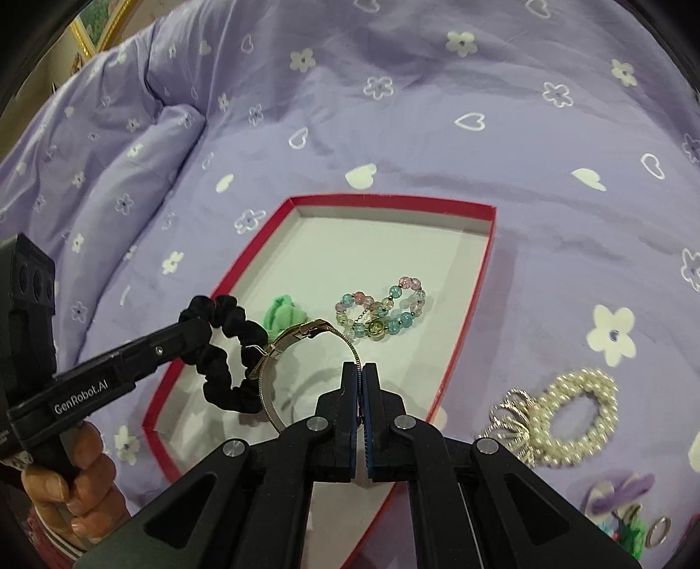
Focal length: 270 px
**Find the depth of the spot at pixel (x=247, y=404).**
About 165 millimeters

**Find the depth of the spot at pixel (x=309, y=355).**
About 188 millimeters

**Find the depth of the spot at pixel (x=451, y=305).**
About 170 millimeters

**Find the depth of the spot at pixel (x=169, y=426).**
About 191 millimeters

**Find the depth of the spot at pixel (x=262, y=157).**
About 361 millimeters

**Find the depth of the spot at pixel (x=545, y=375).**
About 124 millimeters

